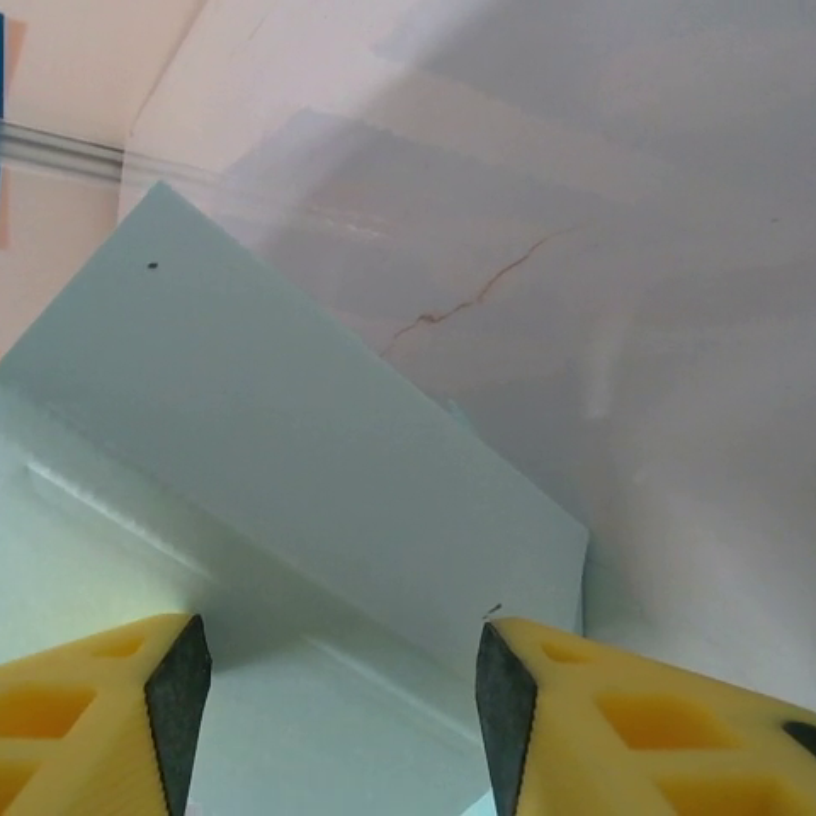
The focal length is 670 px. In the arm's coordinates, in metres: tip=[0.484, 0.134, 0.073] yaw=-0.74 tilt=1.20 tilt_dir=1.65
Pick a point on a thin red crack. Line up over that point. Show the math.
Thin red crack: at (430, 318)
Where the gripper would land: (346, 646)
Offset right in the picture: about -0.055 m, after correcting for the viewing angle (in raw pixels, the point is right of the landing spot)
Offset up in the picture: about 0.078 m
Picture right, in the arm's axes = (cos(yaw), sin(yaw)) = (cos(-0.74), sin(-0.74)) = (0.738, -0.674)
Picture up, in the arm's axes = (-sin(yaw), cos(yaw)) = (0.674, 0.738)
Move = offset right * picture right + offset up * picture up = -0.055 * (0.738, -0.674) + 0.078 * (0.674, 0.738) = (0.012, 0.095) m
New position = tip + move = (0.484, 0.134) + (0.012, 0.095) = (0.496, 0.229) m
Distance to move = sqrt(0.012^2 + 0.095^2) = 0.096 m
Lined up before the move (within 0.02 m)? 0.096 >= 0.02, so no
